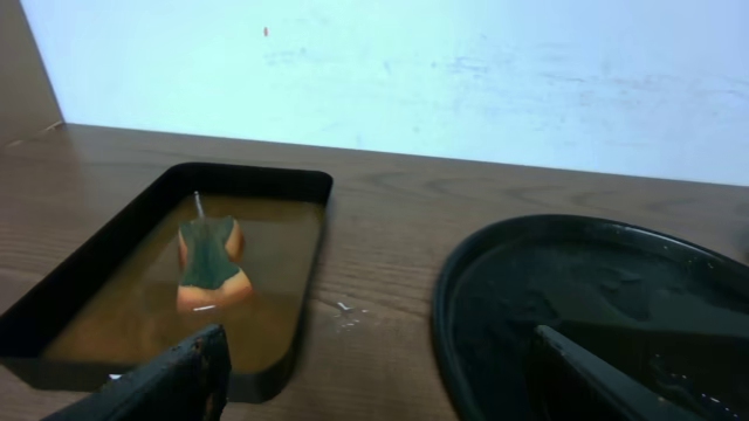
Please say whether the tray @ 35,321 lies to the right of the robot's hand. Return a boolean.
False
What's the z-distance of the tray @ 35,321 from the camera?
The camera depth at the tray @ 35,321 is 25.9 cm.
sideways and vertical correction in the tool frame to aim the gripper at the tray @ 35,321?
In gripper coordinates, pointing the fingers straight at the tray @ 35,321 calls for a shift of 23.5 cm to the left and 11.0 cm down.
